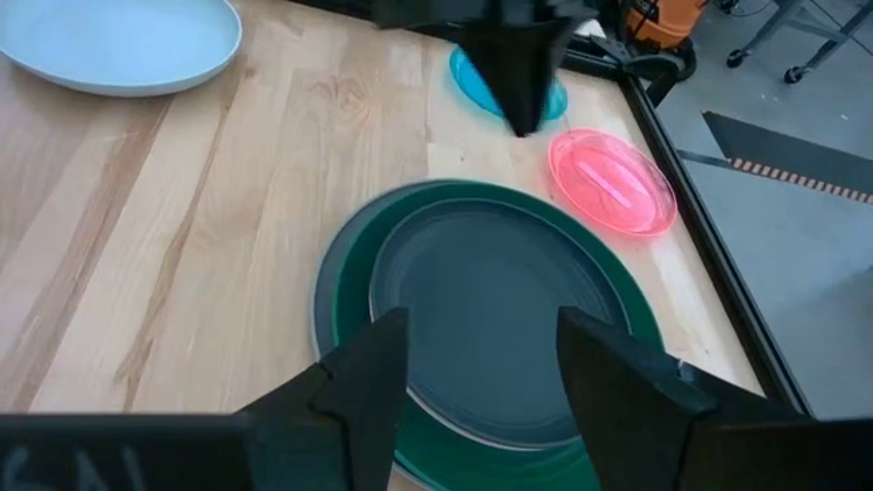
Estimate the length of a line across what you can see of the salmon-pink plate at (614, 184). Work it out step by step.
True size ~ 15.8 cm
Edges: (550, 151), (675, 214)
Size in pixels = sqrt((675 - 550)**2 + (214 - 151)**2) = 140 px
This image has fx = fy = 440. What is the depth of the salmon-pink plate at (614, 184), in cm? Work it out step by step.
Depth = focal length * true size / size in pixels = 440 * 15.8 / 140 = 49.7 cm
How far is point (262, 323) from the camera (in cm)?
29.6
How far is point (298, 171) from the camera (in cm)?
38.1
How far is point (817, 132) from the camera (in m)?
3.018
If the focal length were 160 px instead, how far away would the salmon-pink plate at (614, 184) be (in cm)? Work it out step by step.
Depth = focal length * true size / size in pixels = 160 * 15.8 / 140 = 18.1 cm
